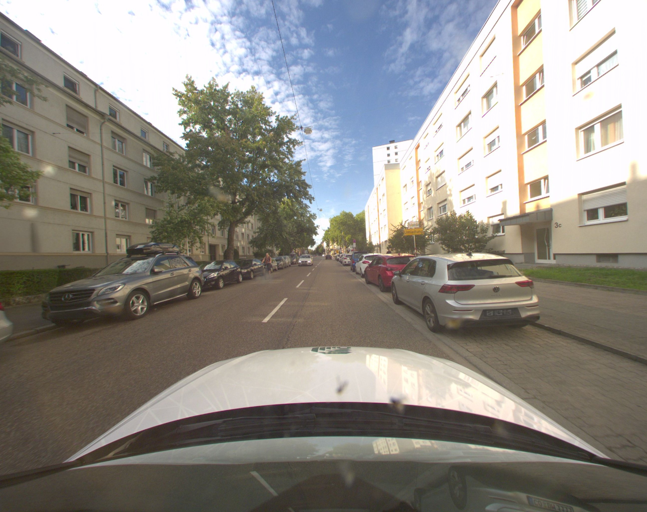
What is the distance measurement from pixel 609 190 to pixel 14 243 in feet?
100

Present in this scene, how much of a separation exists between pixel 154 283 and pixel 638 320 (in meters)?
11.0

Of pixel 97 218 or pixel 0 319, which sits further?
pixel 97 218

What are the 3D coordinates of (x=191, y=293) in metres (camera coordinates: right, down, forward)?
(-5.05, 1.42, 8.96)

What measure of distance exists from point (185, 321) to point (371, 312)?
461 centimetres

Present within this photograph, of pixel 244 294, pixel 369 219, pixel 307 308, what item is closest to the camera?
pixel 307 308

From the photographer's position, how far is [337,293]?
945cm

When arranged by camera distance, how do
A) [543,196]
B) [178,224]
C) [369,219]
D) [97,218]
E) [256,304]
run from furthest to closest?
[369,219] > [97,218] > [178,224] > [543,196] > [256,304]

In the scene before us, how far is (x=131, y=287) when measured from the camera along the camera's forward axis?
6273mm

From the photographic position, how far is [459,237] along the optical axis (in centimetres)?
1660

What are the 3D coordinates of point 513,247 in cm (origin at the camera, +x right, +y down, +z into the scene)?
(1112, -44, 1450)

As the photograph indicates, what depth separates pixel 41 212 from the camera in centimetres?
1580

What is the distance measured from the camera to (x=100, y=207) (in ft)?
65.3

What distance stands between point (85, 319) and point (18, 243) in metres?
16.3

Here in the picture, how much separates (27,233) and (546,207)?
30530mm

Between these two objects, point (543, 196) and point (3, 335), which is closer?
point (3, 335)

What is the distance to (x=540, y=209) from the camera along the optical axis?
41.7ft

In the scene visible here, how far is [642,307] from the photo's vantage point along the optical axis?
16.2 ft

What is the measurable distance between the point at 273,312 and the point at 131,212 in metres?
24.5

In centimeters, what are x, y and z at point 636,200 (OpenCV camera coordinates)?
(1064, -186, 836)

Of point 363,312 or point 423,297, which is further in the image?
point 363,312

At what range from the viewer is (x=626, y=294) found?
19.8 feet

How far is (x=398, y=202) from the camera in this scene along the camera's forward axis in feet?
132
